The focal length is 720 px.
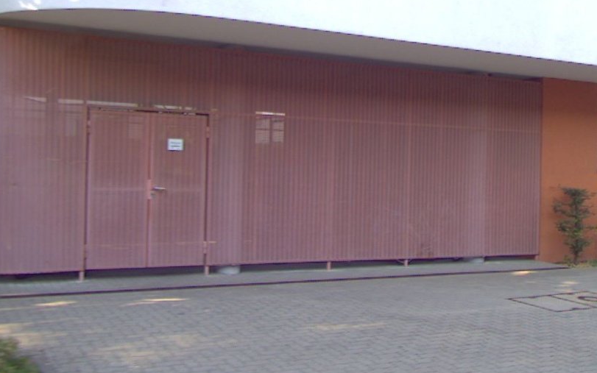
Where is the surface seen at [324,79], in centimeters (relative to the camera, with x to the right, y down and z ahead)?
(38, -152, 1063)

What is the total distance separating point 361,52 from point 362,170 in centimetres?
170

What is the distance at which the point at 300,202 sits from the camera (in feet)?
34.7

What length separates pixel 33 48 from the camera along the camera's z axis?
8831 mm

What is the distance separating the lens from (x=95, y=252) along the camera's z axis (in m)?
9.28

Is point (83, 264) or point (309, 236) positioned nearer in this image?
point (83, 264)

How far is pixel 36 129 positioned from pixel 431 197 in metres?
6.07

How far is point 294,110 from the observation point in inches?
413

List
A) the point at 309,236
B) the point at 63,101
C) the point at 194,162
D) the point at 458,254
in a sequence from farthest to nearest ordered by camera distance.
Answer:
the point at 458,254
the point at 309,236
the point at 194,162
the point at 63,101

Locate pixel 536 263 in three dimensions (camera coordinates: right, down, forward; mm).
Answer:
(3920, 1223, 11915)

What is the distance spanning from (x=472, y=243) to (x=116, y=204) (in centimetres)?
593

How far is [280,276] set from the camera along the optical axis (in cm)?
990

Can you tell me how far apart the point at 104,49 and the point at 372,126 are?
410 cm

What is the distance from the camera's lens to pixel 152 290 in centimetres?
877

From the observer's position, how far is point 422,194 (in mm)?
11526

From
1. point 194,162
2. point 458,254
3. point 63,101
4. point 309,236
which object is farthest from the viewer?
point 458,254

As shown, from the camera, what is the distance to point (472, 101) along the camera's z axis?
39.2ft

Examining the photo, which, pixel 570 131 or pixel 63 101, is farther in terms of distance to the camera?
pixel 570 131

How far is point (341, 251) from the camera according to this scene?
35.7 feet

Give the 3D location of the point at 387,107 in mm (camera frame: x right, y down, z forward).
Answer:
(1385, -1174, 11182)

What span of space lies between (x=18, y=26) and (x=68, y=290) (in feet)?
10.8

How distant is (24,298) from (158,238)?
2.06 meters

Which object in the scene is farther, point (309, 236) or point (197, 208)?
point (309, 236)
